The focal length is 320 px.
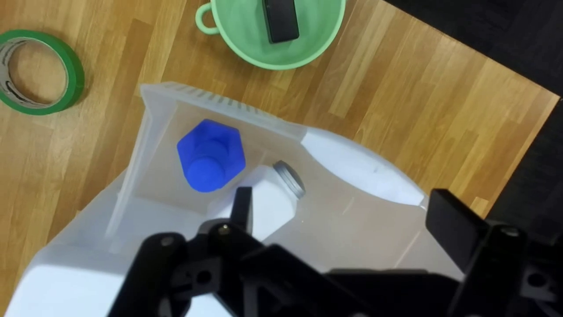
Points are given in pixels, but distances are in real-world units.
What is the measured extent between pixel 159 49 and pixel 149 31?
0.025 m

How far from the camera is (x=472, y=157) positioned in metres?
0.532

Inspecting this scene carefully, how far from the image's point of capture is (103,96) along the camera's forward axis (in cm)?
43.0

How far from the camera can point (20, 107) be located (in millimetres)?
394

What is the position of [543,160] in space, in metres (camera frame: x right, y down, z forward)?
(1.211, 0.001, 1.491)

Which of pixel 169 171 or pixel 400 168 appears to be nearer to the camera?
pixel 169 171

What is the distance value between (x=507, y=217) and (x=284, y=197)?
68.94 inches

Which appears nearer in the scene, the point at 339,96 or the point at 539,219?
the point at 339,96

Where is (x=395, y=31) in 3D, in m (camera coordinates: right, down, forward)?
(0.161, -0.180, 0.454)

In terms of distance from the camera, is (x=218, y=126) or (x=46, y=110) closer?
(x=218, y=126)

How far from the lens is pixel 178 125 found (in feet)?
0.768

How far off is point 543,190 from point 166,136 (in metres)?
1.878

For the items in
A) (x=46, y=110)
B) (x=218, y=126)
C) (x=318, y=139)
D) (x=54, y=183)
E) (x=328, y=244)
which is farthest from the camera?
(x=54, y=183)

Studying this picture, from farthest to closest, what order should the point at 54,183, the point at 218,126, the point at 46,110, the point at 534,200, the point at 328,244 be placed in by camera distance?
the point at 534,200 → the point at 54,183 → the point at 46,110 → the point at 328,244 → the point at 218,126

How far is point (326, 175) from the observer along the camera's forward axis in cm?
25.7

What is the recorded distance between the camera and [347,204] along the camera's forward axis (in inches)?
10.51

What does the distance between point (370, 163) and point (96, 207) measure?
0.585ft

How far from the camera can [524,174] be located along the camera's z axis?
150.1cm

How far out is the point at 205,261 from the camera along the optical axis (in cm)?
11.1

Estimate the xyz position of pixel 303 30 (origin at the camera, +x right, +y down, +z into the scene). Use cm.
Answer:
(3.0, -17.5, 43.6)

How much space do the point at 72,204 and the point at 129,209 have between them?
1.032 feet

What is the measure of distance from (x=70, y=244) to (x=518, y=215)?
1895 millimetres

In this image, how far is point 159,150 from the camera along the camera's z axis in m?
0.233
